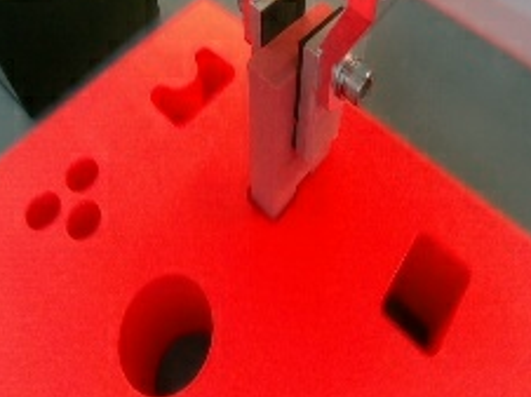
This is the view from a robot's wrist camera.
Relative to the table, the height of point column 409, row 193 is 2.0 in.
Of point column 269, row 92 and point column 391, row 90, point column 391, row 90 is lower.
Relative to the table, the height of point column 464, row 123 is 0.0 in.
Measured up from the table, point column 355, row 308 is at 2.0 in.
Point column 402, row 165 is 2.0 in above the table.
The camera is 7.3 in above the table.
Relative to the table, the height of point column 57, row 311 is 2.0 in.
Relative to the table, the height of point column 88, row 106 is 2.0 in.
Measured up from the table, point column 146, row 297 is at 1.8 in.
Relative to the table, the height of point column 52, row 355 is 2.0 in.
